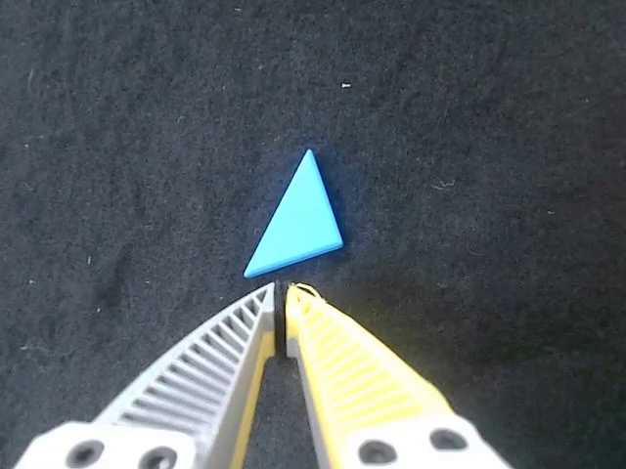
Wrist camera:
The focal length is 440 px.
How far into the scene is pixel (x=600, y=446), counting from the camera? Approximately 0.123 metres
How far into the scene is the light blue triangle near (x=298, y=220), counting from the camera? Approximately 0.140 metres
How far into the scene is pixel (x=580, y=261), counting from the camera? Approximately 0.132 metres
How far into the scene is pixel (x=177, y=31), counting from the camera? Approximately 0.172 metres
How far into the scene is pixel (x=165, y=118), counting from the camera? Approximately 0.166 metres
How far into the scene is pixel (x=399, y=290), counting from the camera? Approximately 0.140 metres
